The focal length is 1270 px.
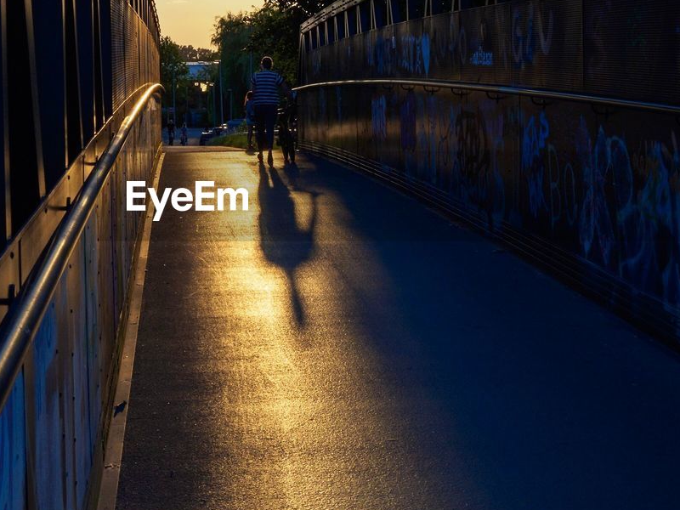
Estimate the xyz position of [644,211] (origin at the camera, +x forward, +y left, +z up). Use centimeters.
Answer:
(745, -176, 26)

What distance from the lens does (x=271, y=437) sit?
577 cm

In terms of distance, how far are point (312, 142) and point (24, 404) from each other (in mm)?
20465

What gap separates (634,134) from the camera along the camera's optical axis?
25.0 ft

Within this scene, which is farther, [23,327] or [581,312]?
[581,312]

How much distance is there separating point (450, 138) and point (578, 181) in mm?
3696

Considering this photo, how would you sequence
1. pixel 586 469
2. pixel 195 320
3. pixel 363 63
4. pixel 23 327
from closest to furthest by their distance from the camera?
pixel 23 327
pixel 586 469
pixel 195 320
pixel 363 63

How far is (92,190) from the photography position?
440cm

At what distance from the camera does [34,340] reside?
9.20ft

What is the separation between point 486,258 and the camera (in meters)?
10.1

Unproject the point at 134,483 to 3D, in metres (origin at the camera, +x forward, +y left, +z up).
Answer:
(5.14, 0.83, -0.92)

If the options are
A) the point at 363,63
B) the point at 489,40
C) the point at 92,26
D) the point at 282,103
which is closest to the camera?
the point at 92,26

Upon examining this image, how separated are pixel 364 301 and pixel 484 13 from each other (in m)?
3.50

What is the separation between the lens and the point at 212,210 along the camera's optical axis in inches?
533

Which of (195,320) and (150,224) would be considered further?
(150,224)

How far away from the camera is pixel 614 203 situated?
7.94 metres

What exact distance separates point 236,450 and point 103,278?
99 cm

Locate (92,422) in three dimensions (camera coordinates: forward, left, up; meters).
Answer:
(4.71, 0.92, -0.62)

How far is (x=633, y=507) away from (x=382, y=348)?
102 inches

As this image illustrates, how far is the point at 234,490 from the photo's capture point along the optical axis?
200 inches

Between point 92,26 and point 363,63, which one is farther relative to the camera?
point 363,63

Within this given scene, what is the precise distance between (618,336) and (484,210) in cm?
371

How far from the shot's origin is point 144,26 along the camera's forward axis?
691 inches
